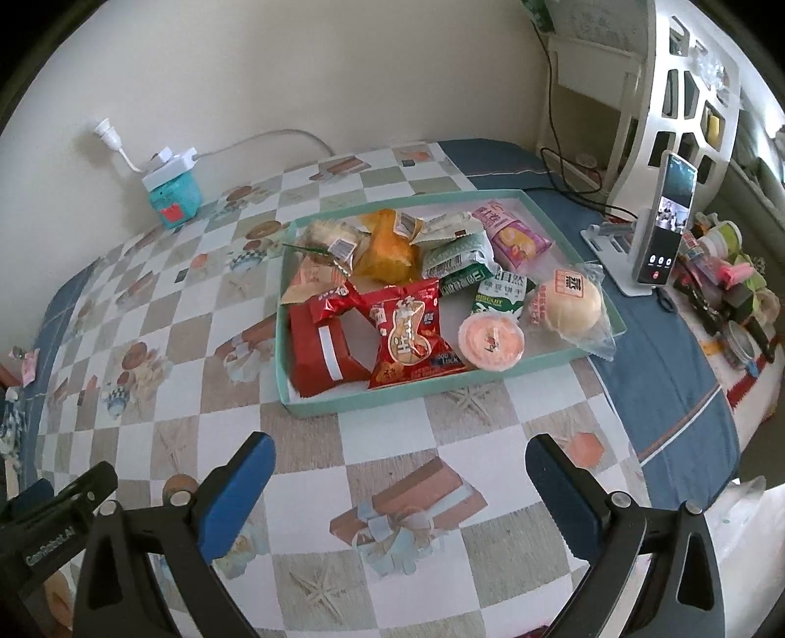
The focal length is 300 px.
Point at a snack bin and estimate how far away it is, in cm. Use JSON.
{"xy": [339, 402], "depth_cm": 21.0}
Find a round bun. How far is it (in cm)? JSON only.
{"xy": [570, 315], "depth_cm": 20.1}
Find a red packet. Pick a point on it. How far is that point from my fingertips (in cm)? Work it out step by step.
Where the fingertips would meet: at (400, 429), depth ≈ 12.9 cm
Red packet: at (412, 348), depth ≈ 21.1 cm
Ahead = object depth − fingertip depth = 21.1 − 12.9 = 8.2 cm
Right of the fingertips ≈ 0.9 cm
Down from the fingertips ≈ -3.5 cm
Total distance = √(ahead² + right² + down²) = √(8.2² + 0.9² + (-3.5)²) = 9.0 cm
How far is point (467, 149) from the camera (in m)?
0.469
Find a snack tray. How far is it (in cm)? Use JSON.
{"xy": [429, 204], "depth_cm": 33.8}
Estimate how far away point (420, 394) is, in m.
0.223
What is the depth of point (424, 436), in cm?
21.0
